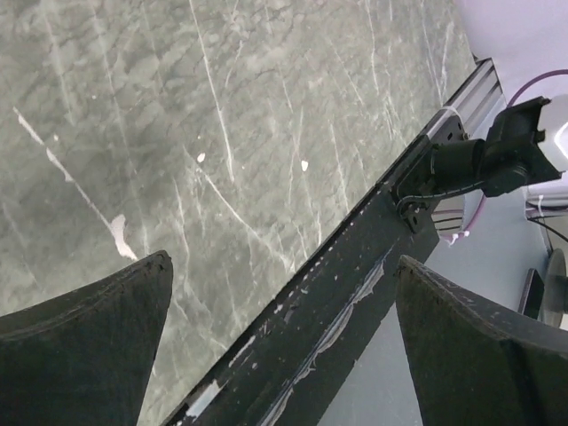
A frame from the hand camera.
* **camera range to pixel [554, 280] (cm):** 78
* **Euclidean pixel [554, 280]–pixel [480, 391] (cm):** 88
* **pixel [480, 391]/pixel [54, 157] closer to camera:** pixel [480, 391]
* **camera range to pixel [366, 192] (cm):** 42
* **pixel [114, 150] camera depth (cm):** 26
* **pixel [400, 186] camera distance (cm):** 45
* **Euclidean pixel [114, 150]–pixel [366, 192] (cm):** 26
